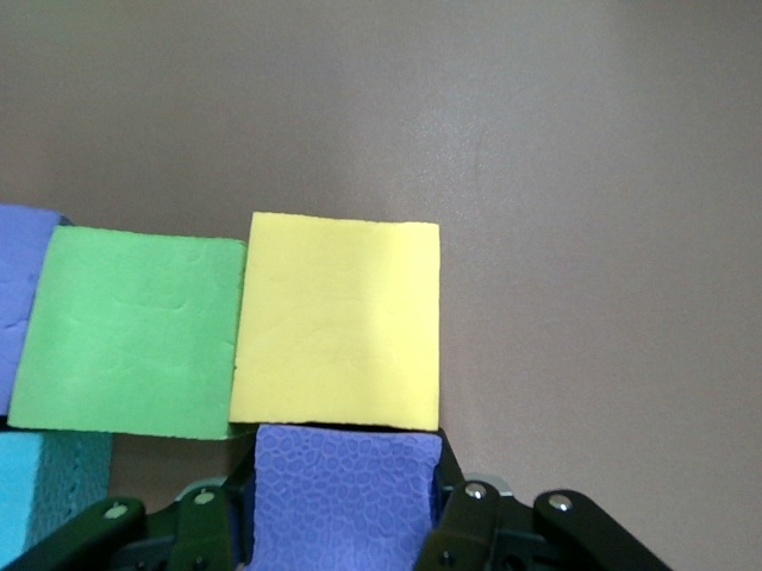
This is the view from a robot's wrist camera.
What vertical direction in the picture is the purple block at x=342, y=499 from the green block at x=131, y=345, up or down?
=> down
Hey, can you tell me if the green block at x=131, y=345 is narrower than 5 inches? Return a boolean.
=> true
Imagine someone sliding the green block at x=131, y=345 over to the purple block at x=342, y=499. Right or left, in the image?
=> right
